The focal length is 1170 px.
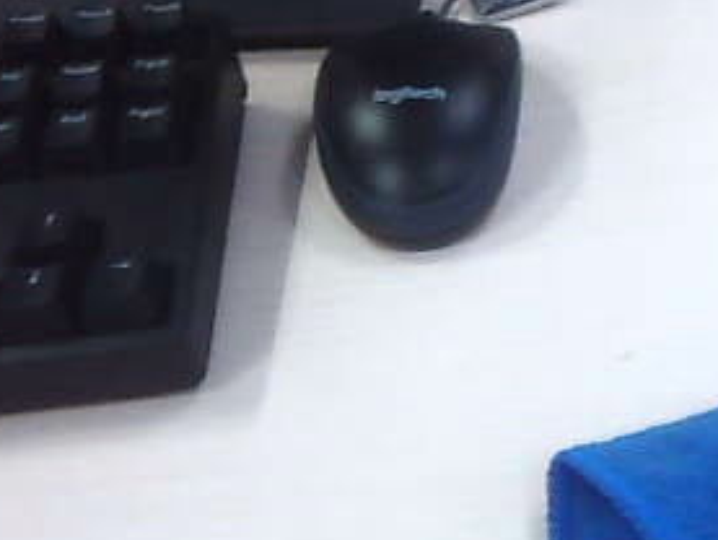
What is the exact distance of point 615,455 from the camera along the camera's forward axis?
0.246m

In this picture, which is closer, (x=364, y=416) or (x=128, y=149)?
(x=364, y=416)

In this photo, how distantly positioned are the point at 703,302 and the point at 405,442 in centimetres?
8.7

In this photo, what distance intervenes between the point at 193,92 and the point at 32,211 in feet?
0.185

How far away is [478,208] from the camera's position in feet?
1.077

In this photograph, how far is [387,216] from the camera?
32.5 cm

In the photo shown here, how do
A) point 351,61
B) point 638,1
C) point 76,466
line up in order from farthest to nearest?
point 638,1 → point 351,61 → point 76,466

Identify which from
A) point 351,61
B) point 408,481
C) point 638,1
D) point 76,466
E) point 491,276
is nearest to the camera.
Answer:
point 408,481

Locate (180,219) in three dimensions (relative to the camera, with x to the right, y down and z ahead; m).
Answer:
(-0.045, -0.013, 0.314)

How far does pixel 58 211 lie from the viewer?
313 millimetres

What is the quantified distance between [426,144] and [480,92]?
0.087ft

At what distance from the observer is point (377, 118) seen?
33.2cm

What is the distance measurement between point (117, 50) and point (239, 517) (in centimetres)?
15.4

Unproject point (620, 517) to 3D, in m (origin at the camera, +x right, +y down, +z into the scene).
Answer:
(0.054, 0.052, 0.242)

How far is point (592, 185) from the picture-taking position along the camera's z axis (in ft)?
1.137

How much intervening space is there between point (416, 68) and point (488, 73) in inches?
0.85

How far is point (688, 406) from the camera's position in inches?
10.82

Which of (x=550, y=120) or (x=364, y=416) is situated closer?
(x=364, y=416)

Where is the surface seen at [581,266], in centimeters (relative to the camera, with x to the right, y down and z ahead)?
(6.1, -0.1, 31.9)

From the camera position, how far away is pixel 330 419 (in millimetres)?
290

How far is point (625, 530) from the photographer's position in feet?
0.790

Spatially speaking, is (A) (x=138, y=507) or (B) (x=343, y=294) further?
(B) (x=343, y=294)

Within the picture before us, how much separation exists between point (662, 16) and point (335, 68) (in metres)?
0.138
